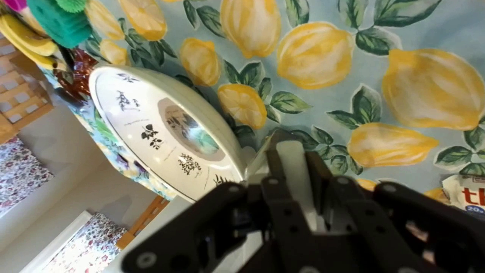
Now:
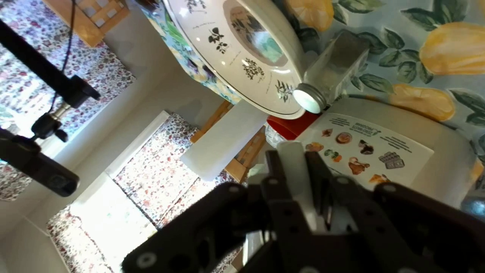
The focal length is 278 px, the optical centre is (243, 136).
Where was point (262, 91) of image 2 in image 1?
[200, 186]
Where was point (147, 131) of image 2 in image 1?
[62, 237]
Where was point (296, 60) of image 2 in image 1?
[233, 155]
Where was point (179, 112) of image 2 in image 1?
[104, 212]
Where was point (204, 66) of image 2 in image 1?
[135, 161]
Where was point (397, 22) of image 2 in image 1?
[324, 121]
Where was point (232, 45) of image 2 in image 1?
[167, 141]
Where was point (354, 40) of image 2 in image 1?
[288, 136]
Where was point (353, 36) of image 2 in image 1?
[286, 133]
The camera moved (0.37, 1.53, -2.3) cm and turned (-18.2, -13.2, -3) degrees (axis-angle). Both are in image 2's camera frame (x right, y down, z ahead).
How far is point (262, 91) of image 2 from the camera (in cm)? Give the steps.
In image 1: (200, 186)
Lens distortion: small
Without the rotation = (200, 186) rotated by (18.2, 13.2, 3) degrees = (265, 96)
Disparity in y = 96 − 91 = 5 px, too small to triangulate
Depth ≈ 60.5 cm
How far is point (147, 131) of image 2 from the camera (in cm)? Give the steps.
In image 1: (62, 237)
Lens distortion: small
Without the rotation = (62, 237) rotated by (18.2, 13.2, 3) degrees = (147, 132)
Disparity in y = 132 − 131 = 1 px, too small to triangulate
Depth ≈ 219.7 cm
